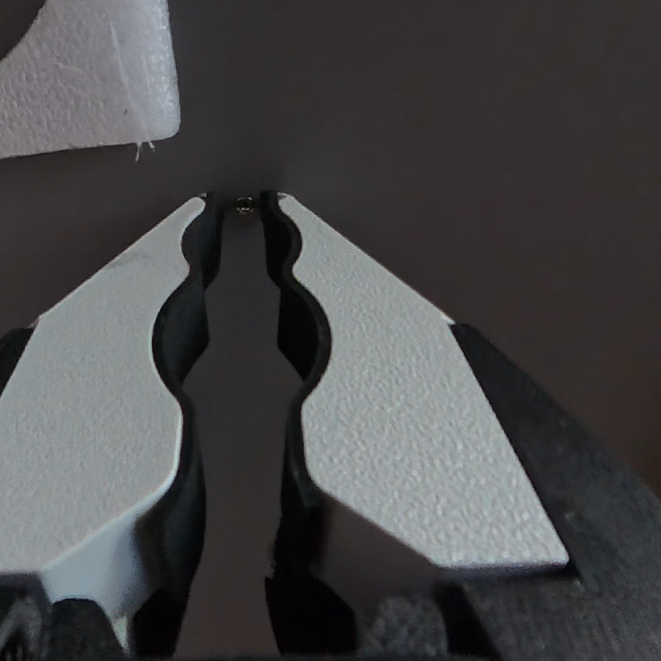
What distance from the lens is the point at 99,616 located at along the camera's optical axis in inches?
2.39

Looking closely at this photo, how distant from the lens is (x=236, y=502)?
0.607 feet

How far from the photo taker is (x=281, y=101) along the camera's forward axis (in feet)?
0.468

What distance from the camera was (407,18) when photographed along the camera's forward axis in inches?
5.47

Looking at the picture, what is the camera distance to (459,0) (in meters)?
0.139

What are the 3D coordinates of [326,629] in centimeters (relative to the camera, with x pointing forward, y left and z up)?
(20.1, 0.4, -8.5)

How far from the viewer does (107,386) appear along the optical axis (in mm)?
84

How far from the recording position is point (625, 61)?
5.89 inches

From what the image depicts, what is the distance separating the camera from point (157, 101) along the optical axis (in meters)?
0.128

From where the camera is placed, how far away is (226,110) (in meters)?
0.142
